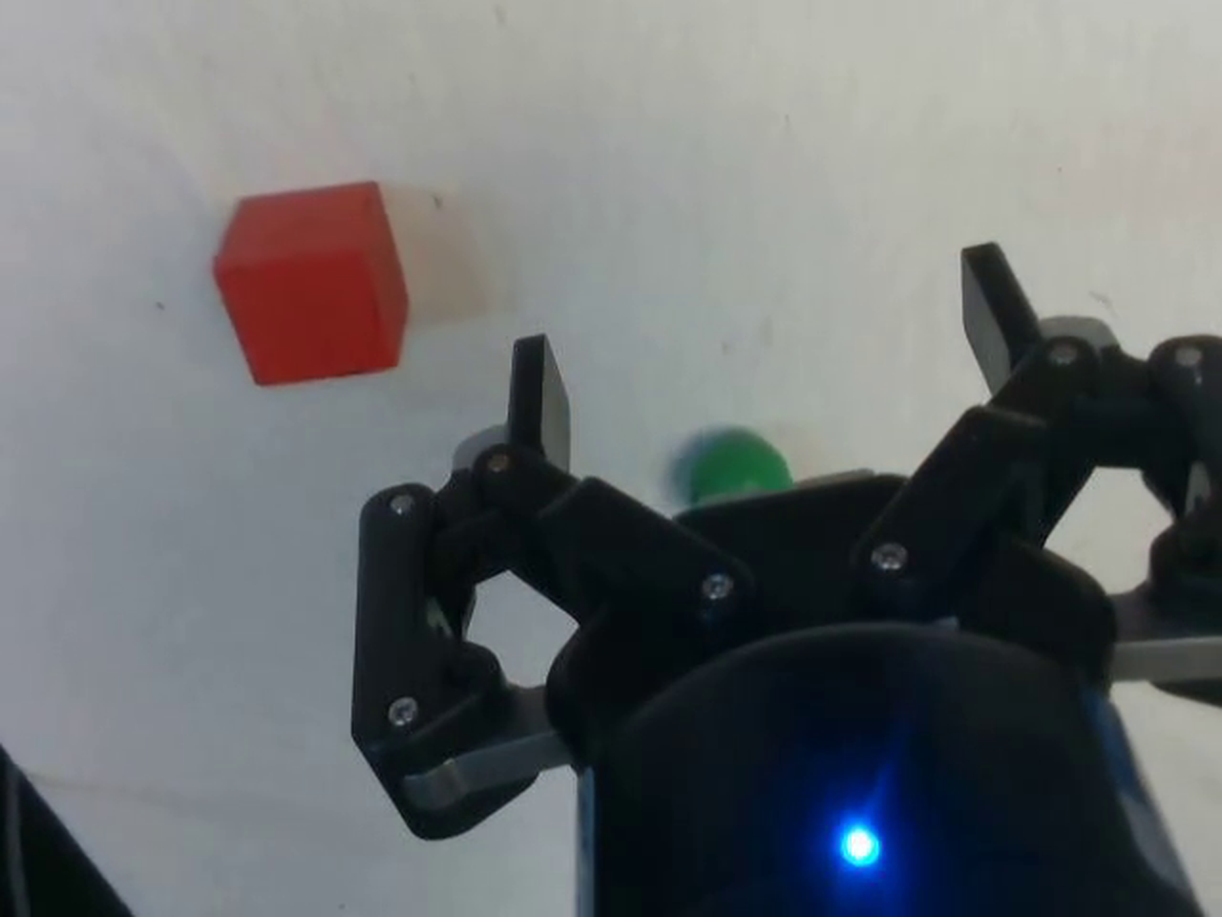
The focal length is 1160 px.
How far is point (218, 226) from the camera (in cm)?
41.6
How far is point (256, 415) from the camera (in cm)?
46.7
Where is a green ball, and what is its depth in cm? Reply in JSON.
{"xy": [732, 463], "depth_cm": 46.0}
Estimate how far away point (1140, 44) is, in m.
0.392
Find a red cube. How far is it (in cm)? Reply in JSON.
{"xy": [308, 272], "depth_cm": 37.2}
